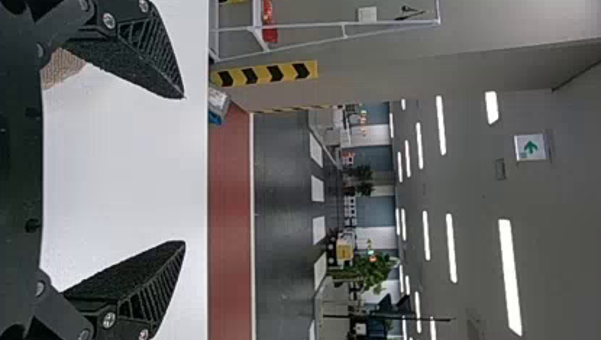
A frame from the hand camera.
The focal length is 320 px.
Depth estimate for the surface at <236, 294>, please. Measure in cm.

Approximately 266.8 cm

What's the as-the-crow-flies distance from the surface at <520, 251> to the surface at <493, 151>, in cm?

Approximately 125.1 cm

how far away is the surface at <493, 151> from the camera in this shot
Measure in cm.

Approximately 389.7 cm

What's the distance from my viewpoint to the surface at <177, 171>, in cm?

Approximately 47.3 cm

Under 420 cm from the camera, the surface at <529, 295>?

Yes

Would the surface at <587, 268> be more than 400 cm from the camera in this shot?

No

